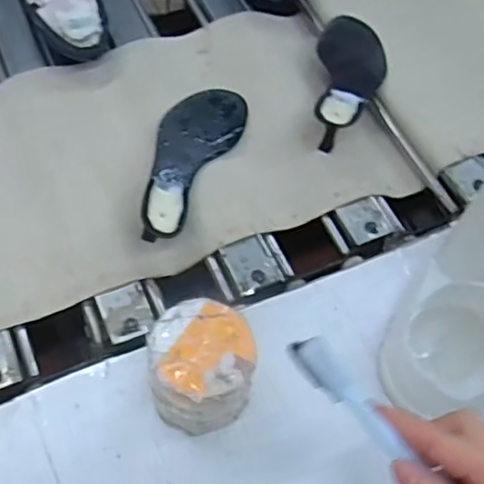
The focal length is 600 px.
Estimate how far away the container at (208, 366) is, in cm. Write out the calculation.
Opposite edges: (201, 297), (201, 434)
True span ≈ 10.5 cm
Span in pixels = 434 - 297 = 137 px
Distance = focal length × true span / span in pixels = 600 × 10.5 / 137 = 46.0 cm
